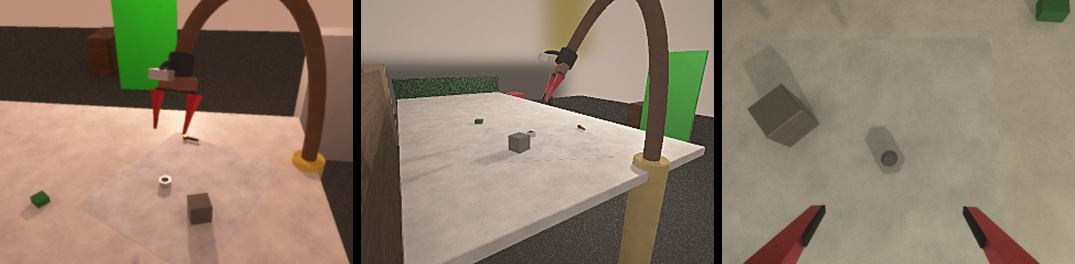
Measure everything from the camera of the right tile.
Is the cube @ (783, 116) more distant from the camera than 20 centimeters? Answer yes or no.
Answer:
yes
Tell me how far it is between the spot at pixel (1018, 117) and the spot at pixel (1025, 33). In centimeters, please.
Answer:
13.4 centimeters
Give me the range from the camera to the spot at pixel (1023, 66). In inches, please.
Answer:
12.0 inches
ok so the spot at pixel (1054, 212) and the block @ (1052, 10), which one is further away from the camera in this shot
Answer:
the block @ (1052, 10)
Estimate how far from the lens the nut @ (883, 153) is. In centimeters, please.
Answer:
27.0 centimeters
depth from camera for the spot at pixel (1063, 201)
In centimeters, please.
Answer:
24.9 centimeters
